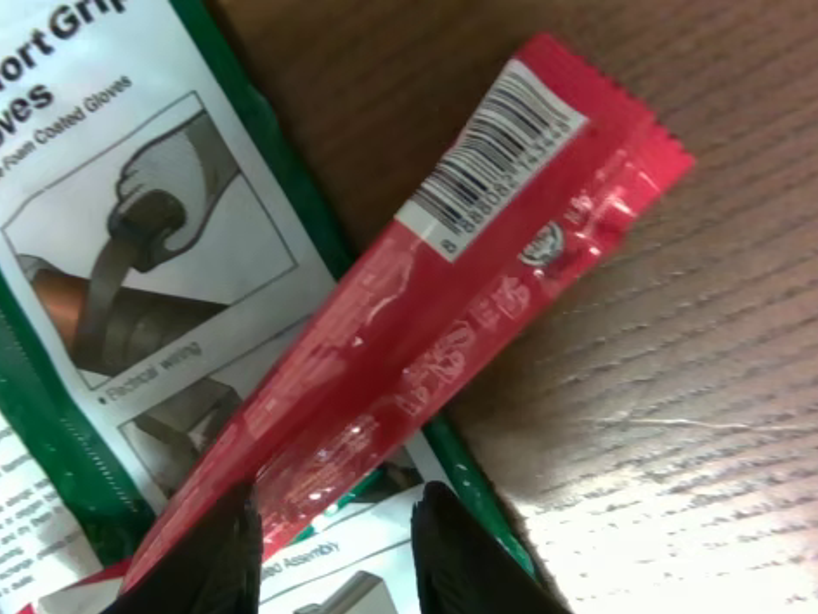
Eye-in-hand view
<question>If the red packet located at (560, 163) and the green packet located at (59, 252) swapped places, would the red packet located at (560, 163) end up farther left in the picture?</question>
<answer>Yes.</answer>
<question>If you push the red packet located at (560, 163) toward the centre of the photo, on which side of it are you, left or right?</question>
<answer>Right.</answer>
